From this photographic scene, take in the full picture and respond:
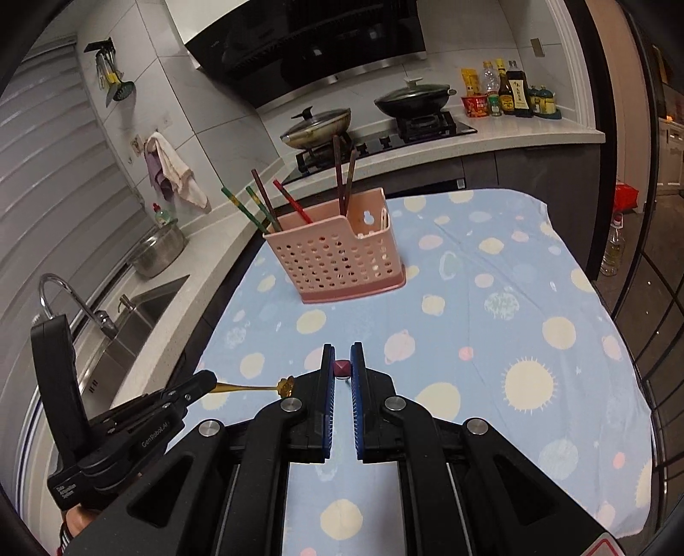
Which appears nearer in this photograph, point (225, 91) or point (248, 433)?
point (248, 433)

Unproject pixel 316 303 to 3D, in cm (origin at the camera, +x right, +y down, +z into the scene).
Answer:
(-4.6, 2.8, 45.2)

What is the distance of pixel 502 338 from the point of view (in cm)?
27.8

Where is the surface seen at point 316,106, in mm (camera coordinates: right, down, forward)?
(-138, -917, 1110)

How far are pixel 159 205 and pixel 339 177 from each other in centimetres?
100.3

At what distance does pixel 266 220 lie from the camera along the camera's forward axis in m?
0.85

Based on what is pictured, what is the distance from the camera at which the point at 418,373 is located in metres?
0.29

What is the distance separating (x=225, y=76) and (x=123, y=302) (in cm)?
101.3

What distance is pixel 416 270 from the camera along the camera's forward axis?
423mm

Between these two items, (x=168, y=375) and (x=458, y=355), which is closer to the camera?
(x=458, y=355)

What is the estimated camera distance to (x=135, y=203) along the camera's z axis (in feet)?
2.91

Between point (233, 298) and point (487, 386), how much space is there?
52.6 centimetres

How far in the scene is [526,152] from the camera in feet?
2.08

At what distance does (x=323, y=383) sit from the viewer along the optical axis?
0.09 metres

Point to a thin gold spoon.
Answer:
(257,388)

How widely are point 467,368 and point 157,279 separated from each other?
960 mm

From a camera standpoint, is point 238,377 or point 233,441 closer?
point 233,441

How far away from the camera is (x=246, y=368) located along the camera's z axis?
0.40 meters
